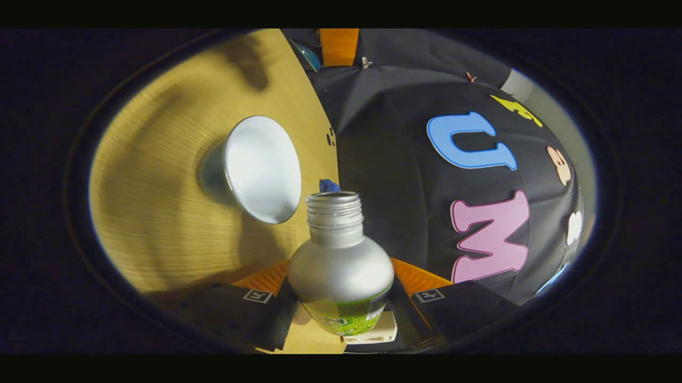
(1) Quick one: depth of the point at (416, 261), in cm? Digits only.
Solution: 44
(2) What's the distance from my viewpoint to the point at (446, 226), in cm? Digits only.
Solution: 43
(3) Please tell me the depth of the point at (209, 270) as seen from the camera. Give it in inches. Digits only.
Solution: 3
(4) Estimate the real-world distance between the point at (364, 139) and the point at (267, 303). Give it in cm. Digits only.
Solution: 70
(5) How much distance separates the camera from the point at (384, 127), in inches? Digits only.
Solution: 24
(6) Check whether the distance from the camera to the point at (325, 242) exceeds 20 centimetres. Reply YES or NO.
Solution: NO
